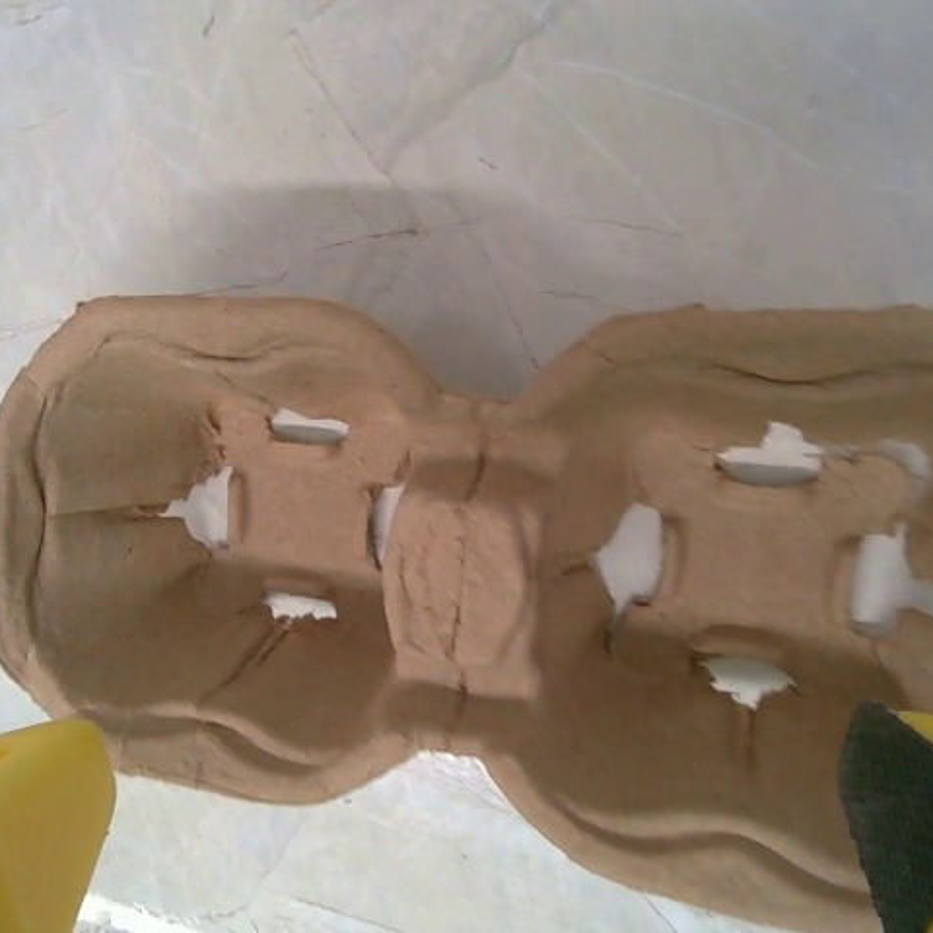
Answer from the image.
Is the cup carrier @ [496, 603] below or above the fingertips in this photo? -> Above
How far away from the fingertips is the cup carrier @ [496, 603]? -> Approximately 5 cm
